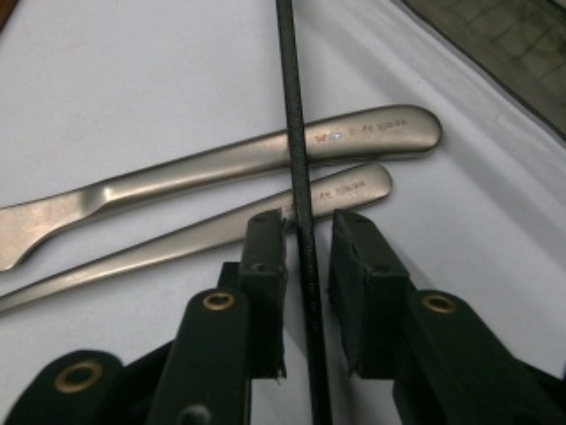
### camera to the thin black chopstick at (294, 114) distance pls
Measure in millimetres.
I'd estimate 122 mm.

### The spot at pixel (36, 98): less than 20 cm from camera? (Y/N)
Y

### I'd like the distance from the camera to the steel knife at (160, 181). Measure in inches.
4.7 in.

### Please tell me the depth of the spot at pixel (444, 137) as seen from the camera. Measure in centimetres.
12.4 cm or so.

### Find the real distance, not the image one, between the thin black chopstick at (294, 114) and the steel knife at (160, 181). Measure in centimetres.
Close to 4.7 cm.

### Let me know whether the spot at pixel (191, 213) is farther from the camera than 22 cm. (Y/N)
N

